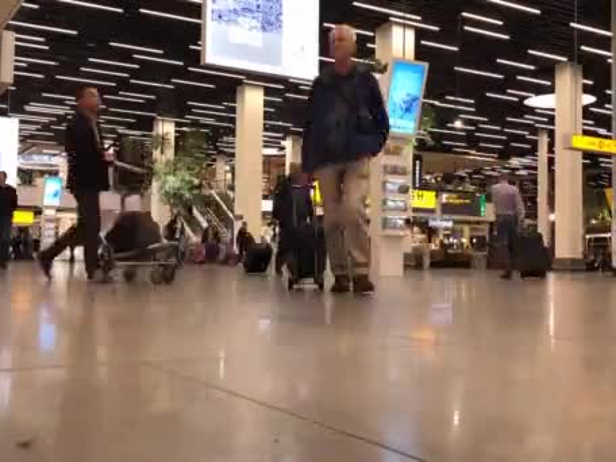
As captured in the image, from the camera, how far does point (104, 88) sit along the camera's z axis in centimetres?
2633

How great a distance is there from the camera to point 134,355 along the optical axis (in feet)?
7.34

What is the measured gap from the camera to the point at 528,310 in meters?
4.36

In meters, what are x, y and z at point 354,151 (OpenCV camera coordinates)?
(0.31, -0.53, 5.07)

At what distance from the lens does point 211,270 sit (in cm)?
1451

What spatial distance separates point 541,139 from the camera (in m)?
31.7

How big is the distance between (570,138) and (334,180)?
1535 cm

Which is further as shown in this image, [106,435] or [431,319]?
[431,319]

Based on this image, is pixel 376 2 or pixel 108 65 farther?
pixel 108 65

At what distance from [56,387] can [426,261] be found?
23.5 metres

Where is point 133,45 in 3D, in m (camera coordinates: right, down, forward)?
(-4.77, -5.07, 20.74)

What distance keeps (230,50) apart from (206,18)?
63cm

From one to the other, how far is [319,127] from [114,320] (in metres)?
2.38

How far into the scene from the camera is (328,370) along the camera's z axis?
2023 millimetres

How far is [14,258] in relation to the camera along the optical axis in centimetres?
2806

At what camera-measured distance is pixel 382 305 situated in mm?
4434

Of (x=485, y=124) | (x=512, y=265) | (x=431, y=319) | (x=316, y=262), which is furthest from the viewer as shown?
(x=485, y=124)

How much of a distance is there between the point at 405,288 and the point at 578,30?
46.3 ft

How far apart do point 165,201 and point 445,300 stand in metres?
22.8

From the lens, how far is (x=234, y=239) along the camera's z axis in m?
25.3

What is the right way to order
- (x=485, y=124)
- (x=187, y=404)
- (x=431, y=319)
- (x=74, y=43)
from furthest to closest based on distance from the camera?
(x=485, y=124)
(x=74, y=43)
(x=431, y=319)
(x=187, y=404)

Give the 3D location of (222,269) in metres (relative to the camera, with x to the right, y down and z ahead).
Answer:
(-1.82, 0.82, 16.12)

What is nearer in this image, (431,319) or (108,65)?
(431,319)
